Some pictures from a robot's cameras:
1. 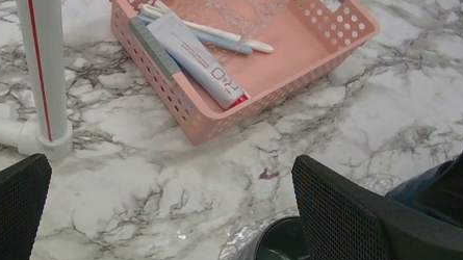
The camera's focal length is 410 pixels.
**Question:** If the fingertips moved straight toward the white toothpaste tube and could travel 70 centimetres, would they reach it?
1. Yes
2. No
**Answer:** 1

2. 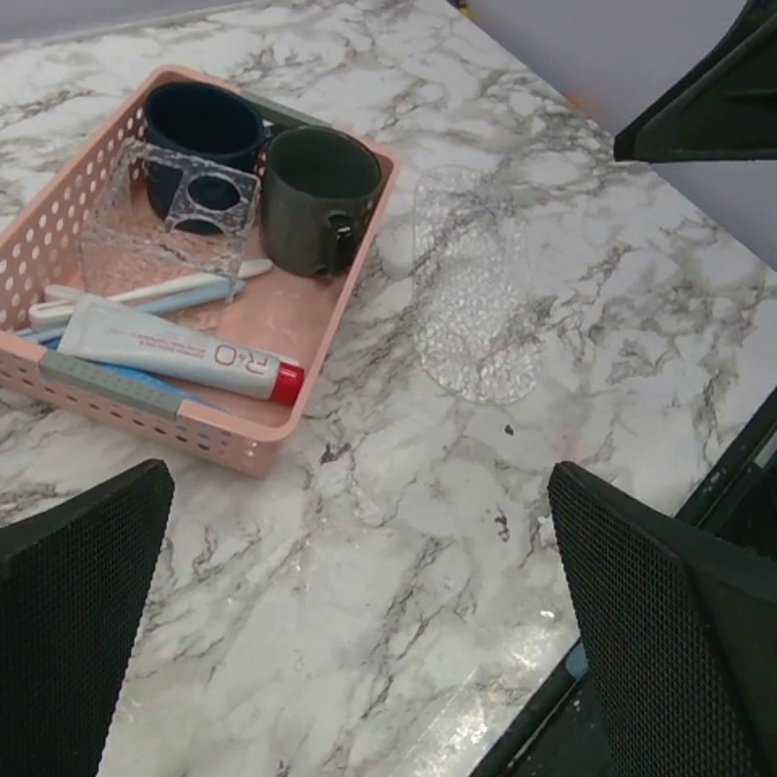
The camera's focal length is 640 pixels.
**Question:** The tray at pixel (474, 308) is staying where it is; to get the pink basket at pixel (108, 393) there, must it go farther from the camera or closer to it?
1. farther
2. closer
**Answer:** 1

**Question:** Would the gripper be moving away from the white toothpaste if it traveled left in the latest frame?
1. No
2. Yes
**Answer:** 1

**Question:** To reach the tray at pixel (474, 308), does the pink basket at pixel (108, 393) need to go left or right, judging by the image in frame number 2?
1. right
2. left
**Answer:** 1

